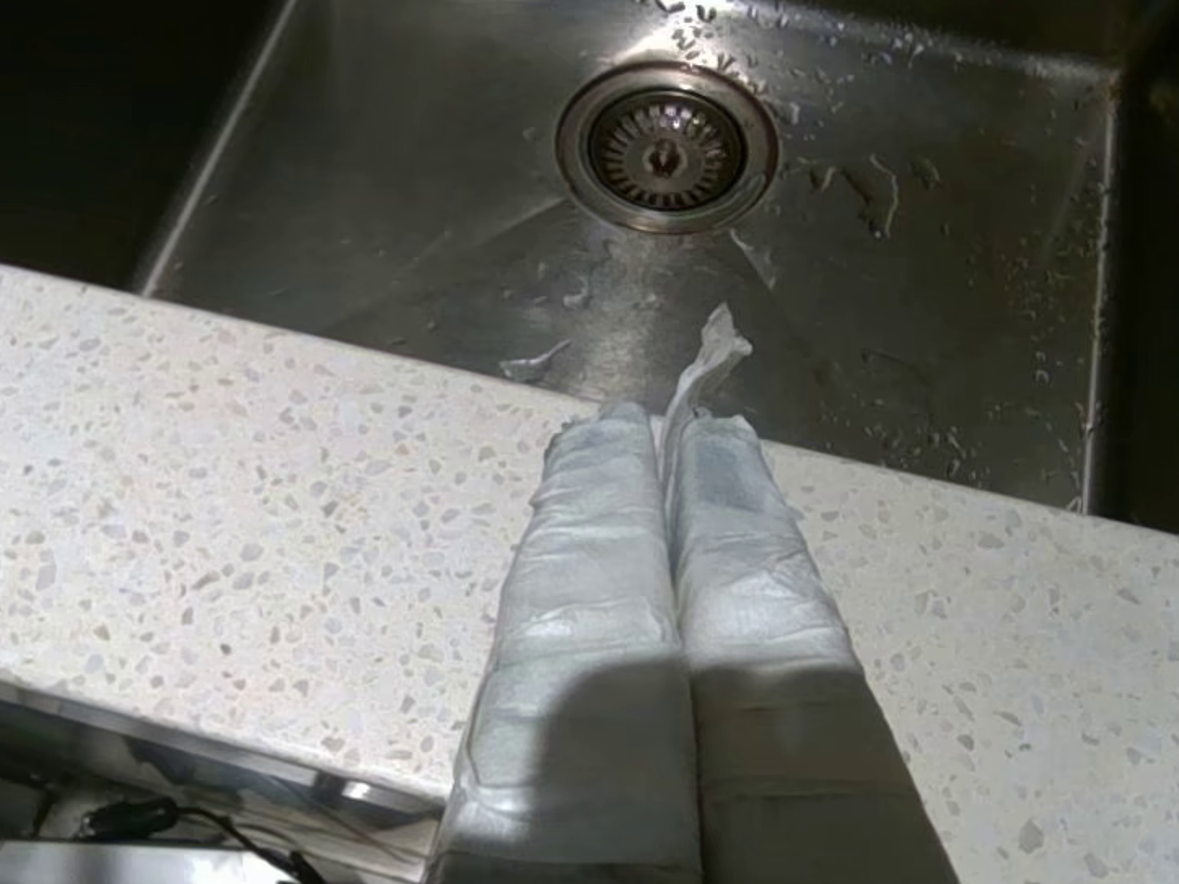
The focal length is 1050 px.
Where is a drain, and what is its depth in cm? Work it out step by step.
Pixel: (668, 132)
Edge pixels: (557, 148), (772, 148)
Apparent span = 772 − 557 = 215 px
True span ≈ 11.5 cm
Distance from the camera = focal length × true span / apparent span = 1050 × 11.5 / 215 = 56.2 cm
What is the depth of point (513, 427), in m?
0.237
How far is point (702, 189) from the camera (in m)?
0.549
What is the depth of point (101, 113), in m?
0.465
